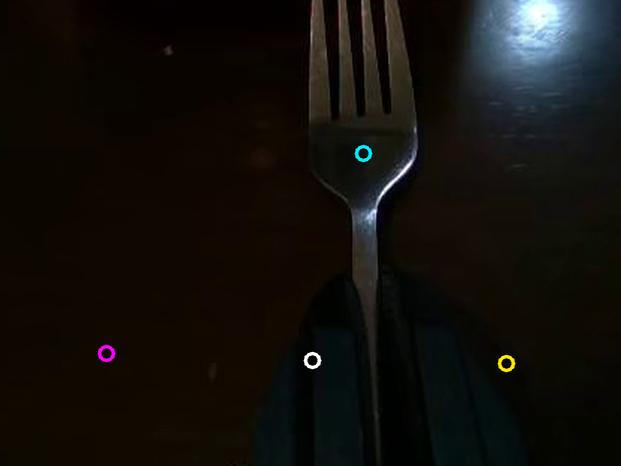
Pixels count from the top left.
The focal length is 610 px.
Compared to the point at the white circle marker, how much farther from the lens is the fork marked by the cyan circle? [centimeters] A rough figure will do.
4
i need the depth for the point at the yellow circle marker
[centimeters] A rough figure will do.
11
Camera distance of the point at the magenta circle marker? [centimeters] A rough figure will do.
12
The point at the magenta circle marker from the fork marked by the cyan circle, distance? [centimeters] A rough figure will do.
6
